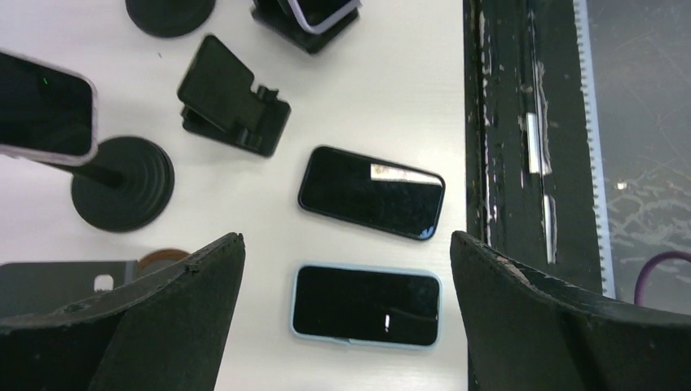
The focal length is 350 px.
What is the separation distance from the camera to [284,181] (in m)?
0.395

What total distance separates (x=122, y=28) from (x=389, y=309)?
47.5 cm

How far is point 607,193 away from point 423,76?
0.784 feet

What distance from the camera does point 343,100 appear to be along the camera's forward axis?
0.413 m

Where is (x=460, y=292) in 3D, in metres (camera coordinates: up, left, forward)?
(-0.036, -0.042, 0.134)

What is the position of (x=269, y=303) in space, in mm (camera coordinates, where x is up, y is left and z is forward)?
(-112, 86, 369)

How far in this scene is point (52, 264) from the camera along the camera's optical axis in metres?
0.267

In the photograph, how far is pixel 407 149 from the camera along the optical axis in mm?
398

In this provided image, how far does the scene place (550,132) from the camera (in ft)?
1.285

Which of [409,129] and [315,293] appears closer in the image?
[315,293]

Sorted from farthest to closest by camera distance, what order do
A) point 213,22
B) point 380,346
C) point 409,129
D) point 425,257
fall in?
point 213,22 → point 409,129 → point 425,257 → point 380,346

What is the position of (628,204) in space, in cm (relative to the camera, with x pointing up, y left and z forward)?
(-0.9, -29.6, 37.2)

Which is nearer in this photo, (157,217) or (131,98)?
(157,217)

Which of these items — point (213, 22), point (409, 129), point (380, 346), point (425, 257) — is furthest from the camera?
point (213, 22)

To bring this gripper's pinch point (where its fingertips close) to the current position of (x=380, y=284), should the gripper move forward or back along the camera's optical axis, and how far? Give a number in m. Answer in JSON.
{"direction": "forward", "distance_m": 0.208}

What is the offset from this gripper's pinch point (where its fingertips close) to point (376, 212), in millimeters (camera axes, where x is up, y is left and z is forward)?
(2, -30, 226)

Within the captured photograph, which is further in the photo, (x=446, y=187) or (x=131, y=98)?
(x=131, y=98)

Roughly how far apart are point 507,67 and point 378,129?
0.171 m

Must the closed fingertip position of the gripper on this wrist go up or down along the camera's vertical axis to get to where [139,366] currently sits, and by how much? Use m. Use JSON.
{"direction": "down", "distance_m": 0.018}

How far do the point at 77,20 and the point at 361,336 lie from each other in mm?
525

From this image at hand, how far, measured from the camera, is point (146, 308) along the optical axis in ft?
0.254

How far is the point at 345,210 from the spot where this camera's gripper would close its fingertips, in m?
0.227

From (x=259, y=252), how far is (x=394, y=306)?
153 mm

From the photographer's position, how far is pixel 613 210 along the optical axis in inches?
14.61

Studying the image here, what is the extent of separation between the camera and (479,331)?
11.5cm

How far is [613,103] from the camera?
0.396m

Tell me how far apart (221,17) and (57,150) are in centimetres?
27.8
